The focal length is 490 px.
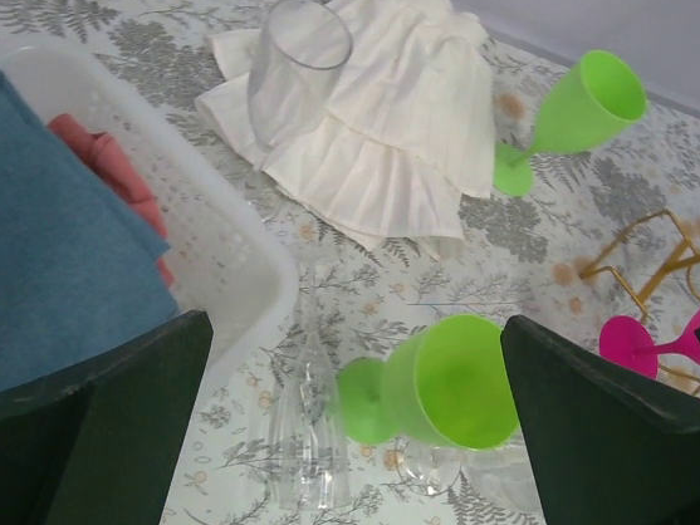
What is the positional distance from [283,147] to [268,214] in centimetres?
6.5

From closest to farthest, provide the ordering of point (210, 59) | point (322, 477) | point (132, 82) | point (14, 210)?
point (14, 210)
point (322, 477)
point (132, 82)
point (210, 59)

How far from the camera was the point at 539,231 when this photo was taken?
1.937 ft

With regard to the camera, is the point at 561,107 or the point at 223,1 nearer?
the point at 561,107

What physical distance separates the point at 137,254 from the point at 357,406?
22.5cm

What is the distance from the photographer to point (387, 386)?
332 mm

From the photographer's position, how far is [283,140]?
1.214 ft

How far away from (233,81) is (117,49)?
110 millimetres

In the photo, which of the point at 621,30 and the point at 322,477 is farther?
the point at 621,30

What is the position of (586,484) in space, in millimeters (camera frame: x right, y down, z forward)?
(46, 43, 93)

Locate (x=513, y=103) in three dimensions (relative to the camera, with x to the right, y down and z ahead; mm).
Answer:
(222, -216, 655)

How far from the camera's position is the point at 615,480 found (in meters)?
0.082

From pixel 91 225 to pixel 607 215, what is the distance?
0.614 m

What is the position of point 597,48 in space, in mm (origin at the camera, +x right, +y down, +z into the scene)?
(386, -335, 745)

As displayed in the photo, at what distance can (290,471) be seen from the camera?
398 mm

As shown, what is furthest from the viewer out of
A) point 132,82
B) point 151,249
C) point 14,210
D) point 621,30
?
point 621,30

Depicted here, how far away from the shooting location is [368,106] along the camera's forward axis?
502 mm

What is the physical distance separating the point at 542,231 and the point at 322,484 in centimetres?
38.9

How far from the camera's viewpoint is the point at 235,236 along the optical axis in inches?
13.84

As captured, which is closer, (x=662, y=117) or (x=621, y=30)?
(x=621, y=30)

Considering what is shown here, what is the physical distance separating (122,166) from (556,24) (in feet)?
2.129

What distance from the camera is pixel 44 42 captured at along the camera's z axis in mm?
333

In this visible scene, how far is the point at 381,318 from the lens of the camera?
1.556 feet
